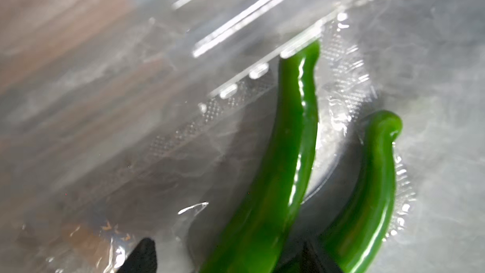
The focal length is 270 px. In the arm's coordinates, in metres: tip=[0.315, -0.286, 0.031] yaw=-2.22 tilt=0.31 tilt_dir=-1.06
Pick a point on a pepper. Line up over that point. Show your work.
Pepper: at (235, 271)
Going straight down, the gripper lands at: (230, 247)
Offset right in the image ≈ 0.001 m
Offset up in the image ≈ -0.007 m
Image right, in the arm's axes = (cos(yaw), sin(yaw)) = (cos(-2.22), sin(-2.22)) = (-0.605, -0.797)
Image up, in the arm's axes = (-sin(yaw), cos(yaw)) = (0.797, -0.605)
Move = offset right × image right + offset up × image up = 0.001 × (-0.605, -0.797) + (-0.007) × (0.797, -0.605) = (-0.006, 0.003) m
Target = tip + move = (0.315, -0.286) + (-0.006, 0.003) = (0.309, -0.283) m
Distance to move = √((-0.006)² + 0.003²) = 0.007 m
Lined up before the move (within 0.02 m)? 0.007 < 0.02, so yes
